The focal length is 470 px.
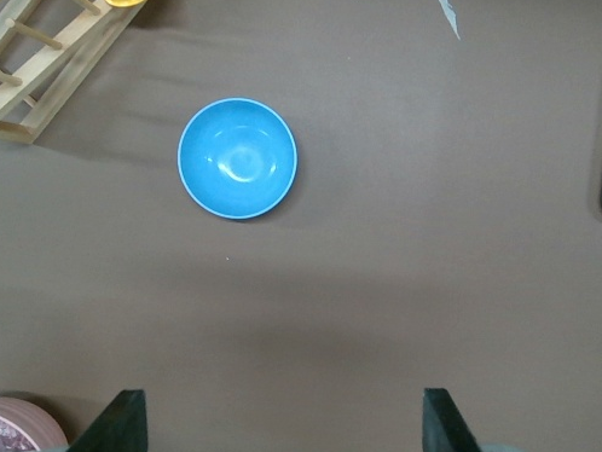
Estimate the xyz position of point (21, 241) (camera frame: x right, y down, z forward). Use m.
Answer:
(-0.356, 0.019, 0.604)

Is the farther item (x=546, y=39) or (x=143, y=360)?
(x=143, y=360)

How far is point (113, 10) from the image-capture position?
521 millimetres

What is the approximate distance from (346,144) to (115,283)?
13.38 inches

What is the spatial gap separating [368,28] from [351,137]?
0.427 feet

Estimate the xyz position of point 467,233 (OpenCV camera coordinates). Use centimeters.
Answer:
(20.5, 1.0, 56.9)

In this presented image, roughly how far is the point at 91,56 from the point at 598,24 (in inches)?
23.71

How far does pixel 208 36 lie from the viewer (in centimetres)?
56.4

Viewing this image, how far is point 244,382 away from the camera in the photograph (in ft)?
1.98

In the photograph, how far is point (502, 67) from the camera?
547 millimetres

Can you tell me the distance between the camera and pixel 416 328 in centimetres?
58.4

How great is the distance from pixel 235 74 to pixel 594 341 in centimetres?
55.4

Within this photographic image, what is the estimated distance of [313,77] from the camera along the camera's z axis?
0.56 m

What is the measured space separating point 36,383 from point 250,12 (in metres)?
0.55

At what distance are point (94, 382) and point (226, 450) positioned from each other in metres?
0.19

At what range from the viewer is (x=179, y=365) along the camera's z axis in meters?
0.61

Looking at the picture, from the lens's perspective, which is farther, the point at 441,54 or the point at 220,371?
the point at 220,371

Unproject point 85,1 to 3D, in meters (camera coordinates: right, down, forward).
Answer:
(-0.224, -0.234, 0.489)

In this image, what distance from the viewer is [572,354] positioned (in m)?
0.57

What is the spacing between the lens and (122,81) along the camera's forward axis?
0.58 meters
